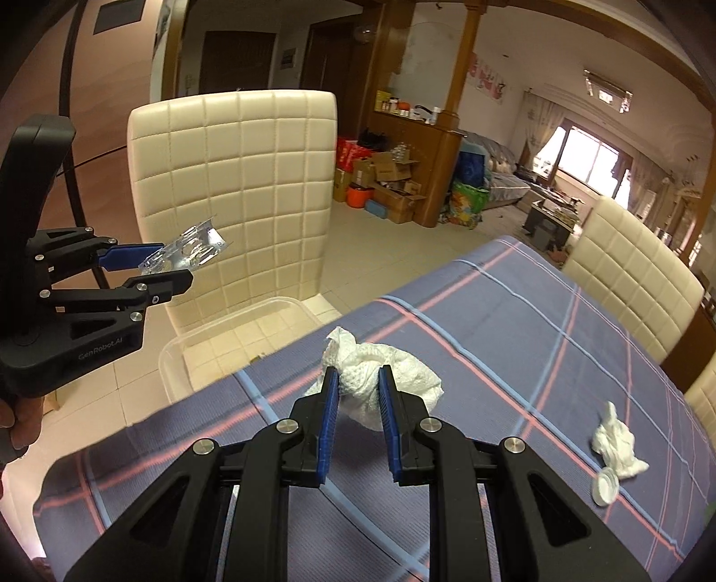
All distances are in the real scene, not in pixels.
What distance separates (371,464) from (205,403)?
0.409 feet

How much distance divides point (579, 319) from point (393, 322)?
0.325 m

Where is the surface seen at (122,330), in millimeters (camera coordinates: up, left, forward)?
(-11, 104, 88)

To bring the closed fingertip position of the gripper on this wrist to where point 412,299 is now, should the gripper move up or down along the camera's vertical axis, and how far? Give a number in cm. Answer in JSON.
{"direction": "up", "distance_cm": 4.2}

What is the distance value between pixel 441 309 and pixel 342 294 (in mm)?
1185

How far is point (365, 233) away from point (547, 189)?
4.581 metres

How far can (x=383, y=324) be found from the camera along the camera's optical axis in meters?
0.258

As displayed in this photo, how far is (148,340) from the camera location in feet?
3.289

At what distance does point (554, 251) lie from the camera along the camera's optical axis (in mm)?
2466

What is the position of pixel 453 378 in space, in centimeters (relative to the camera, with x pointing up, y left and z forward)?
(-6.4, -8.3, 22.3)

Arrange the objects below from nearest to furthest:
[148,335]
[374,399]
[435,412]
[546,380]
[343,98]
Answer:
[374,399] → [435,412] → [546,380] → [148,335] → [343,98]

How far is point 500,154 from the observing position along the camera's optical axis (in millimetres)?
3810

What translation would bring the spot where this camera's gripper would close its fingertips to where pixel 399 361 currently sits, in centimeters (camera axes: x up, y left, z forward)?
(0.8, -2.0, 0.6)

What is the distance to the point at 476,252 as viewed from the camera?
41.3 cm

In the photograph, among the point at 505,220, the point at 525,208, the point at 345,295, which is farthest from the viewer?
the point at 525,208

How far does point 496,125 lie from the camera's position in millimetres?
3546

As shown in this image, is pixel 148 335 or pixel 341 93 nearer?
pixel 148 335

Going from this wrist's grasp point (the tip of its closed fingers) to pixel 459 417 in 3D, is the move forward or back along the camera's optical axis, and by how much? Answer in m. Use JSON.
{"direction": "forward", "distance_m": 0.066}

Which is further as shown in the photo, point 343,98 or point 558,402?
point 343,98

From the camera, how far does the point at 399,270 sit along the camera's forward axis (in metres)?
1.715

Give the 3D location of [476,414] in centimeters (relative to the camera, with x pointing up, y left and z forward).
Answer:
(-9.0, -9.7, 19.8)

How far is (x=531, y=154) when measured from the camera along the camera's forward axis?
4.145 meters

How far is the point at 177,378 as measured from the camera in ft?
1.204

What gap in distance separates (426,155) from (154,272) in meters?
2.250

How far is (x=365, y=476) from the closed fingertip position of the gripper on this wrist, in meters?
0.078

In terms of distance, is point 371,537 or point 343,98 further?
point 343,98

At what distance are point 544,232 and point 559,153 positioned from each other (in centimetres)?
316.4
